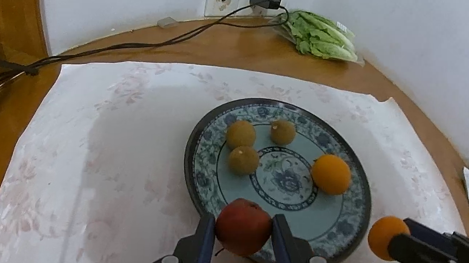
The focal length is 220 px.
- Ignore everything else; how wide is the red apple at (x=243, y=228)? Measure in mm.
= 29
- Which is nearer in depth, the blue-patterned plate or the floral white cloth?
= floral white cloth
- Estimate the distance that separates the red apple at (x=243, y=228) and the floral white cloth at (x=92, y=195). Measure in mm.
= 121
